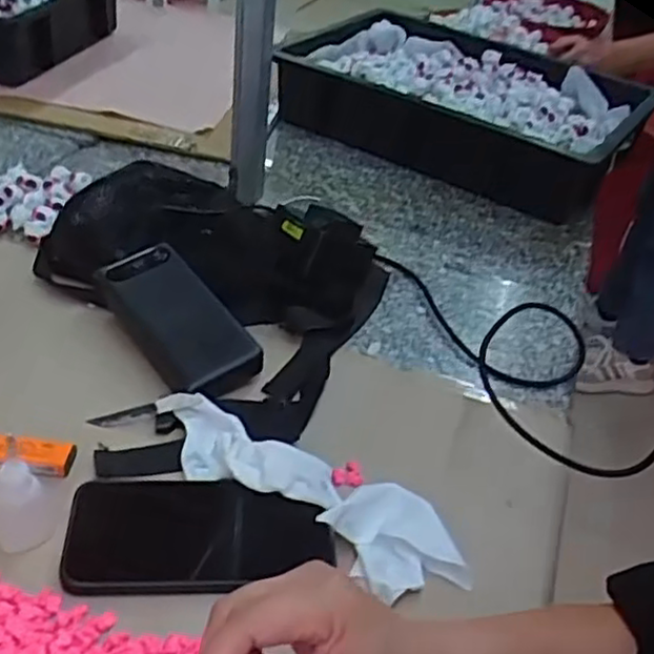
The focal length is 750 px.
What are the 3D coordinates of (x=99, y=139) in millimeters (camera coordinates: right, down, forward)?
(-280, -231, 917)

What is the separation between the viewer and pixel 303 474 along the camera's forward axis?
0.494 metres

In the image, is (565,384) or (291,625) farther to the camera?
(565,384)

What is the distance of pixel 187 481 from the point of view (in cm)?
50.1

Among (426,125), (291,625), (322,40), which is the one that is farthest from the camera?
(322,40)

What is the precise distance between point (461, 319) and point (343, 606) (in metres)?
0.429

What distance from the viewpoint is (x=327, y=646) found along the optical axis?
30.3 cm

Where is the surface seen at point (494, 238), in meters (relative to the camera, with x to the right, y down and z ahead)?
(0.187, -0.099, 0.837)

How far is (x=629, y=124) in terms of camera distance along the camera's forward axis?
951 mm

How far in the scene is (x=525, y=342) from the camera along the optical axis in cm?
68.2

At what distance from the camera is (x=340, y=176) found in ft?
2.997

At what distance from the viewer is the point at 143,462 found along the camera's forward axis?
0.512m

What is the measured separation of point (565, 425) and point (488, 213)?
358 millimetres

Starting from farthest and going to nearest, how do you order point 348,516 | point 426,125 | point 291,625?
1. point 426,125
2. point 348,516
3. point 291,625

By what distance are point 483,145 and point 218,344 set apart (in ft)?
1.413

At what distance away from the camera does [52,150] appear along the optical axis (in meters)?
0.895

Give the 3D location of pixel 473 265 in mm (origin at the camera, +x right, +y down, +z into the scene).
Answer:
(152, -64, 780)

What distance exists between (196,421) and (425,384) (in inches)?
7.77

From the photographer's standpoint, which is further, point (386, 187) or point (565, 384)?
point (386, 187)

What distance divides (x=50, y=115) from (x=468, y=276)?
1.832 feet

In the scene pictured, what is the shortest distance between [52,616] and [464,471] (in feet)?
0.981

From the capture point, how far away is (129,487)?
49.0 cm

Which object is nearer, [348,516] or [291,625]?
[291,625]
